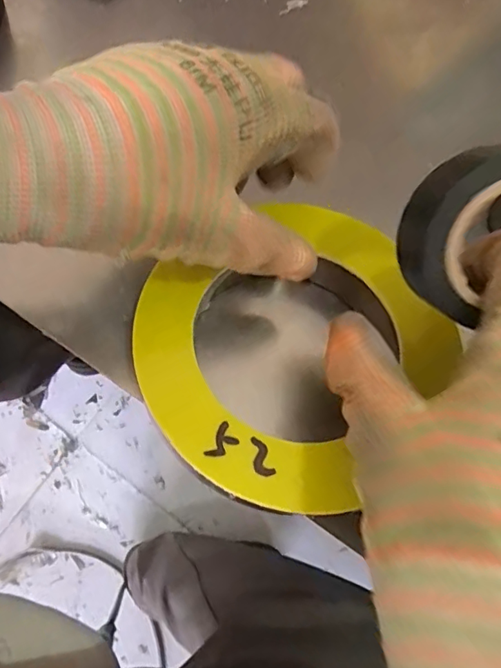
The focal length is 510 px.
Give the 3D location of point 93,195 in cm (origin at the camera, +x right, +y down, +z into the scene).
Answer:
(-5.1, -4.3, 15.0)

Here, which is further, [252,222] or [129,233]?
[252,222]

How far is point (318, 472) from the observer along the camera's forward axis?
210 mm

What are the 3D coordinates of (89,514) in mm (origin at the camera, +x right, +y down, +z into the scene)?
(-292, 318, 863)

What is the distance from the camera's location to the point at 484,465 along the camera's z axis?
0.149 metres

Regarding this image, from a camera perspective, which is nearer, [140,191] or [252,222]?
[140,191]

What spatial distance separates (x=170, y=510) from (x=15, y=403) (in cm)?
34.8

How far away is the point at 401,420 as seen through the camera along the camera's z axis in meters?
0.173

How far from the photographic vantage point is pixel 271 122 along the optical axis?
0.175 meters

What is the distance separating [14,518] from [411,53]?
0.957m

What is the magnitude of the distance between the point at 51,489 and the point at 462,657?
861 millimetres

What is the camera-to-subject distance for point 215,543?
70.5cm

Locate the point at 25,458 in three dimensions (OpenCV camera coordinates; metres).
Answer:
(-0.421, 0.231, 0.874)

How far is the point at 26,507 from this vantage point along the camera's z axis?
2.771 feet

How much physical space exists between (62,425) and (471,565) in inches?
34.76

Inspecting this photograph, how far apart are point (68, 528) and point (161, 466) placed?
19.1 centimetres

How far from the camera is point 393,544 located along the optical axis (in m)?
0.152

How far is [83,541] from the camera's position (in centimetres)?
84.8

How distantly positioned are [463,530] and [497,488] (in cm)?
1.4

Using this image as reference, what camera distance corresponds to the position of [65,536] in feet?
2.757
